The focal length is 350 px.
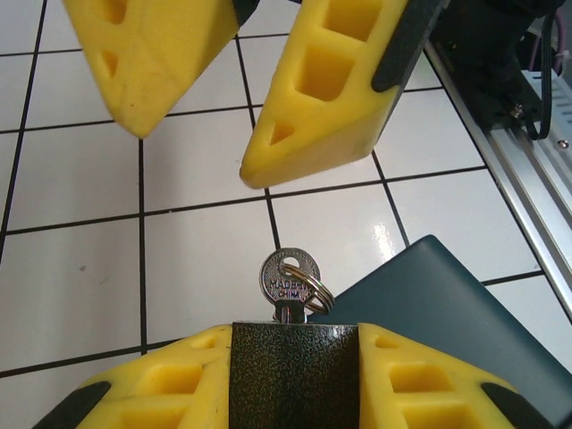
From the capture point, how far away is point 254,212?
28.1cm

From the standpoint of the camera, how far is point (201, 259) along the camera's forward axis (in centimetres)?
26.0

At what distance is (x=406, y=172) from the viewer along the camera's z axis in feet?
1.01

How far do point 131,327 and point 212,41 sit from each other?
0.645 feet

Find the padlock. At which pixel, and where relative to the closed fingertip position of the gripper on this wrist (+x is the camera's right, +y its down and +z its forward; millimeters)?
[295, 376], offset (1, 3, -11)

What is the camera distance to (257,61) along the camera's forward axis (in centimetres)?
36.2

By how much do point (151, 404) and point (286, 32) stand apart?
402mm

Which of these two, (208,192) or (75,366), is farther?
(208,192)

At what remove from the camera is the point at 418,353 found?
7.5cm

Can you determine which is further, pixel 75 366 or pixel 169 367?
pixel 75 366

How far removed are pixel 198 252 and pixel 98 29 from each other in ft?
0.64

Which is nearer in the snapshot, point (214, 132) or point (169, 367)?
point (169, 367)

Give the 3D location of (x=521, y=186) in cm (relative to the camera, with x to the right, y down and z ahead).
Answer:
(20.8, -2.7, 30.8)

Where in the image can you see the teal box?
[447,313]

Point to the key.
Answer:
[288, 280]

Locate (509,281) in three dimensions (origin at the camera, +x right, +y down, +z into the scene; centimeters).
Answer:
(17.2, 5.0, 26.7)

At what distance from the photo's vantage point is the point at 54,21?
1.219 ft

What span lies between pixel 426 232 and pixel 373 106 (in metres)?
0.23

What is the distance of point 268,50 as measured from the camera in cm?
37.0

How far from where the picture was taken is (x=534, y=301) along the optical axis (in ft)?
0.85
